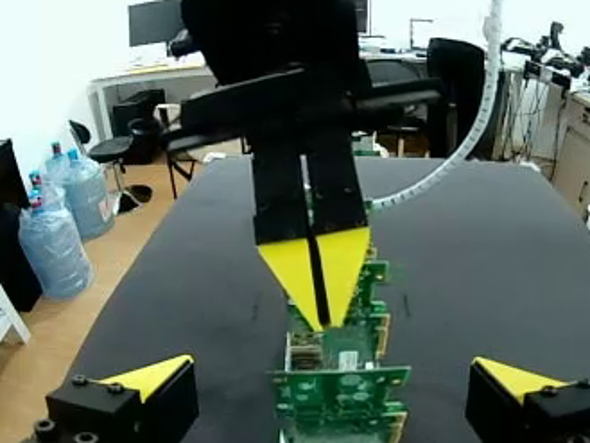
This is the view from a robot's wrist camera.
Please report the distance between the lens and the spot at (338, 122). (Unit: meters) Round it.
about 0.16 meters
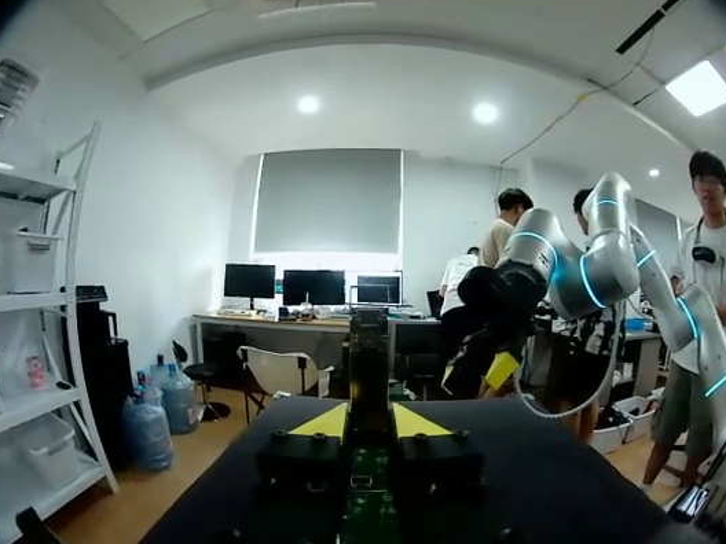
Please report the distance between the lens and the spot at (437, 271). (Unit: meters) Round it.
about 2.96 meters
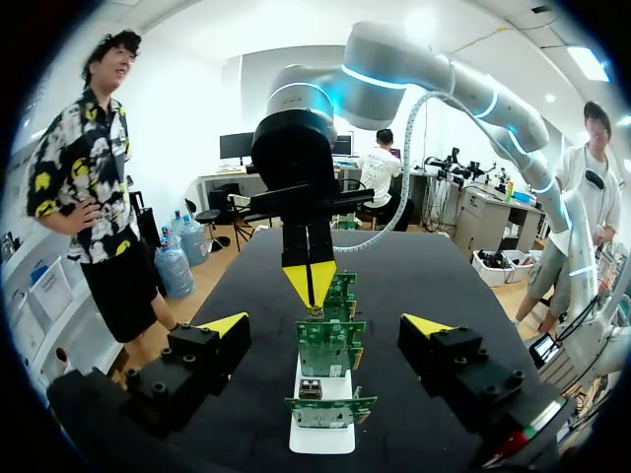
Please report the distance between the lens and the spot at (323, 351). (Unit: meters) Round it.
about 0.20 meters
